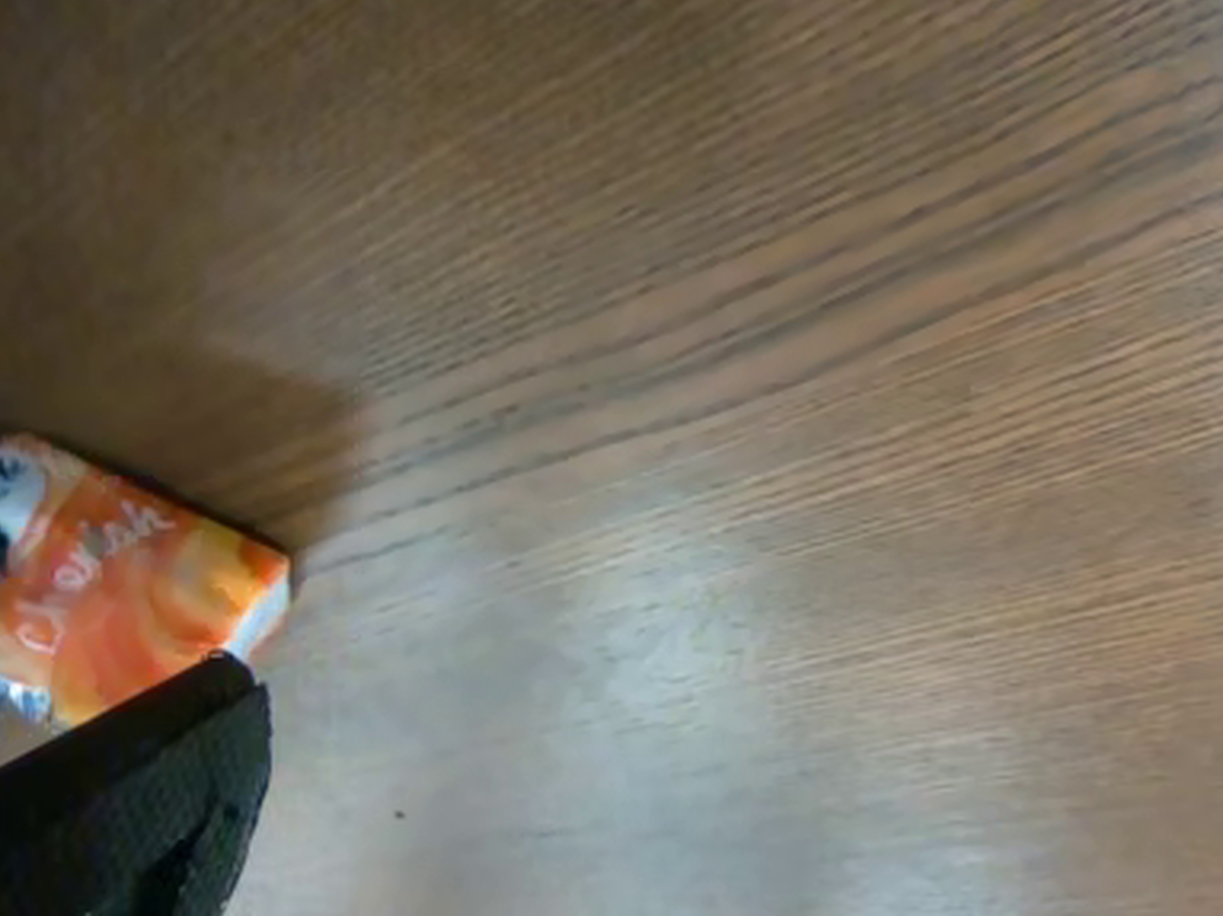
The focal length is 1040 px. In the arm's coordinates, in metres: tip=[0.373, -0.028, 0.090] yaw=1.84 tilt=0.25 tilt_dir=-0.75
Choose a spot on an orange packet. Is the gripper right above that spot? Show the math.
Orange packet: pixel (138, 592)
Spot straight below the gripper: (881, 246)
Offset right in the image ~ -0.160 m
Offset up in the image ~ -0.094 m
Image right, in the arm's axes = (cos(yaw), sin(yaw)) = (cos(1.84), sin(1.84)) = (-0.266, 0.964)
Image up, in the arm's axes = (-sin(yaw), cos(yaw)) = (-0.964, -0.266)
Move = offset right * image right + offset up * image up = -0.160 * (-0.266, 0.964) + (-0.094) * (-0.964, -0.266) = (0.133, -0.129) m
New position = tip + move = (0.373, -0.028) + (0.133, -0.129) = (0.506, -0.157) m
Length of the move = sqrt(0.133**2 + (-0.129)**2) = 0.185 m
Lined up (within 0.02 m)? 0.185 >= 0.02, so no
